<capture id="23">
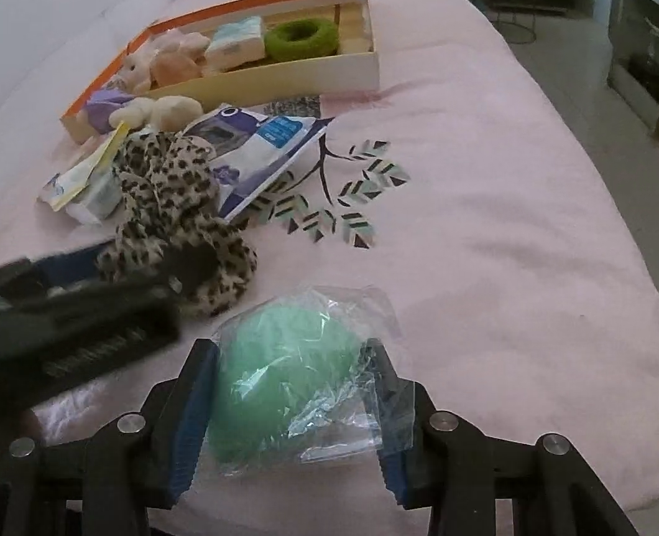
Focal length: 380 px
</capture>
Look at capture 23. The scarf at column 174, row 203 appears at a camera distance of 7 inches.
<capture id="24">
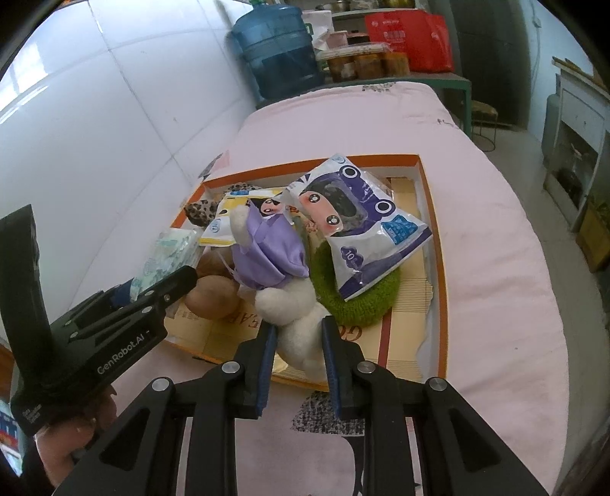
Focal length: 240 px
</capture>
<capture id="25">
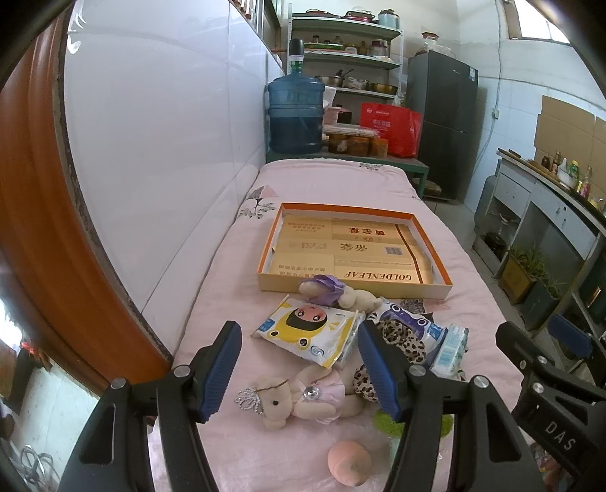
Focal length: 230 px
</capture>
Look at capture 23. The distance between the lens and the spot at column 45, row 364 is 3 inches.
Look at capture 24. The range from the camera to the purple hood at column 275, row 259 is 4 inches.
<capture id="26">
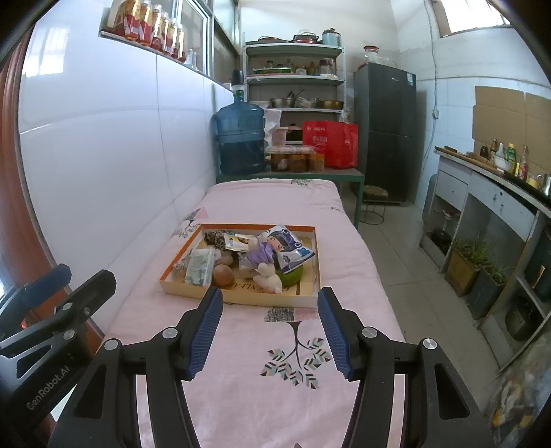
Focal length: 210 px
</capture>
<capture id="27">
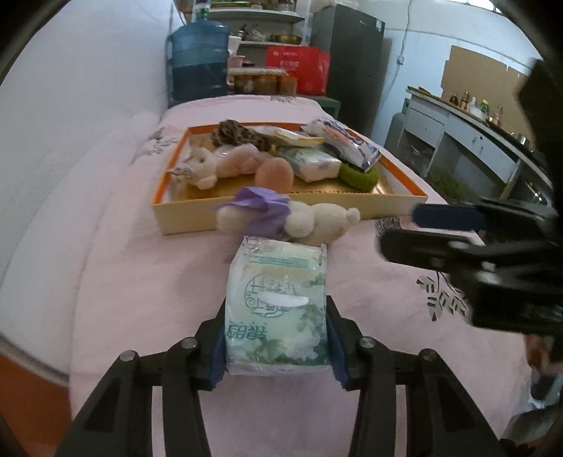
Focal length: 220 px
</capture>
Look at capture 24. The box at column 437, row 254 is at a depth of 6 inches.
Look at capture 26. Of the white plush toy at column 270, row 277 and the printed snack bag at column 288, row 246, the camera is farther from the printed snack bag.
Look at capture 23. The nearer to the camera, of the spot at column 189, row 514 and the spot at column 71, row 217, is the spot at column 189, row 514.
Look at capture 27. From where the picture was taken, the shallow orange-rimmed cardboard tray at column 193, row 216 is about 7 inches away.
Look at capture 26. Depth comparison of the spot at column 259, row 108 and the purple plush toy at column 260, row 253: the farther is the spot at column 259, row 108.
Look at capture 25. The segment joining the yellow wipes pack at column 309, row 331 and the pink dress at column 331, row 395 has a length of 3 inches.
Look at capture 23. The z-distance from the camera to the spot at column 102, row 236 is 9 inches.
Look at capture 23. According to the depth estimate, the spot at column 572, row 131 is 38 inches from the camera.
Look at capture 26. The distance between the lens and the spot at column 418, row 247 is 53 inches.
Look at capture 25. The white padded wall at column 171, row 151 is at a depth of 10 inches.
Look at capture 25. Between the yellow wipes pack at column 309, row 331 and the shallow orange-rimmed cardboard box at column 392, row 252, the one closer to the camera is the yellow wipes pack.
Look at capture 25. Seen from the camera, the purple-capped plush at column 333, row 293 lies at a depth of 11 inches.
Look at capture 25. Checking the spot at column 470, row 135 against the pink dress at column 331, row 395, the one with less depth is the pink dress at column 331, row 395.
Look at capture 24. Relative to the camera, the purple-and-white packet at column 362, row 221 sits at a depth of 6 inches.
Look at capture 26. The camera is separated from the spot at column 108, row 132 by 12 inches.
